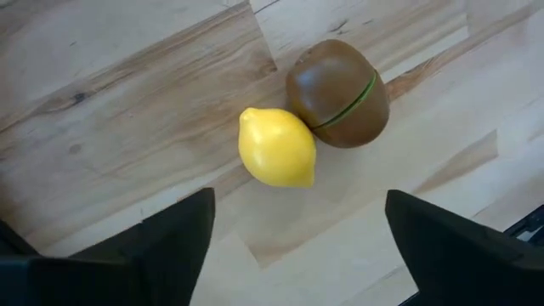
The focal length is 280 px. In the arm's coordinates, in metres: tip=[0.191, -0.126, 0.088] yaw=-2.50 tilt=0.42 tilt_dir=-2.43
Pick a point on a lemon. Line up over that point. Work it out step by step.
Lemon: pixel (276, 146)
Going straight down, the gripper lands at: (257, 166)
Offset right in the picture ≈ 0.009 m
Offset up in the picture ≈ 0.012 m
Picture right, in the arm's axes = (cos(yaw), sin(yaw)) = (cos(-2.50), sin(-2.50)) = (-0.801, -0.598)
Picture up, in the arm's axes = (-sin(yaw), cos(yaw)) = (0.598, -0.801)
Move = offset right · picture right + offset up · picture up = 0.009 · (-0.801, -0.598) + 0.012 · (0.598, -0.801) = (0.000, -0.015) m
Goal = tip + move = (0.191, -0.126) + (0.000, -0.015) = (0.191, -0.141) m
Distance to move = √(0.000² + (-0.015)²) = 0.015 m
Lined up before the move (within 0.02 m)? 0.015 < 0.02, so yes
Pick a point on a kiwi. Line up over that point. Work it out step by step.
Kiwi: pixel (338, 92)
Going straight down, the gripper lands at: (257, 166)
Offset right in the picture ≈ 0.042 m
Offset up in the picture ≈ 0.040 m
Picture right, in the arm's axes = (cos(yaw), sin(yaw)) = (cos(-2.50), sin(-2.50)) = (-0.801, -0.598)
Picture up, in the arm's axes = (-sin(yaw), cos(yaw)) = (0.598, -0.801)
Move = offset right · picture right + offset up · picture up = 0.042 · (-0.801, -0.598) + 0.040 · (0.598, -0.801) = (-0.010, -0.057) m
Goal = tip + move = (0.191, -0.126) + (-0.010, -0.057) = (0.181, -0.183) m
Distance to move = √((-0.010)² + (-0.057)²) = 0.058 m
Lined up before the move (within 0.02 m)? 0.058 ≥ 0.02, so no
